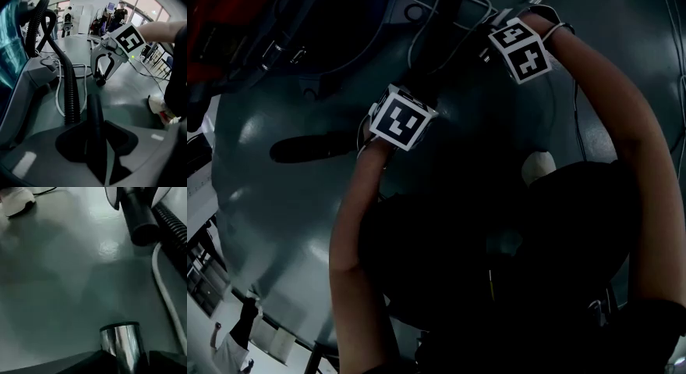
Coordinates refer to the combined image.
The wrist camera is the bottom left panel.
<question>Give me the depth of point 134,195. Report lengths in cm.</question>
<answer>12.7 cm</answer>
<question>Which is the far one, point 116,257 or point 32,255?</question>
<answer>point 32,255</answer>
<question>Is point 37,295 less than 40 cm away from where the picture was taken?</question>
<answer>yes</answer>
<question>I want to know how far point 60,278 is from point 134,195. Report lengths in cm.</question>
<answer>13.8 cm</answer>
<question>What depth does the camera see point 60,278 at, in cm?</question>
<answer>17.3 cm</answer>
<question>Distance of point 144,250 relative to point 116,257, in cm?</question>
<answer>4.1 cm</answer>
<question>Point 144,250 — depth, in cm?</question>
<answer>16.4 cm</answer>
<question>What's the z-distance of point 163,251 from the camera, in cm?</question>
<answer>15.5 cm</answer>
